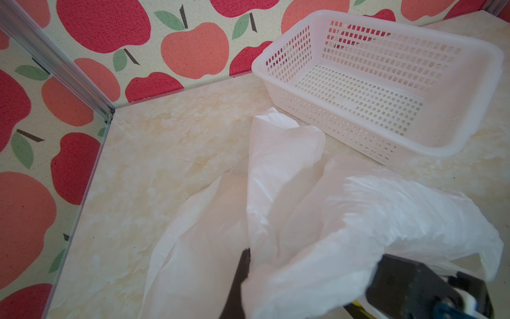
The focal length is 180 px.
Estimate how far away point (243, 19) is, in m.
0.465
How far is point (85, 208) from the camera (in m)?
0.387
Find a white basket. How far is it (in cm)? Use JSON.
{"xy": [394, 85], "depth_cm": 40.7}
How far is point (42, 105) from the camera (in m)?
0.413
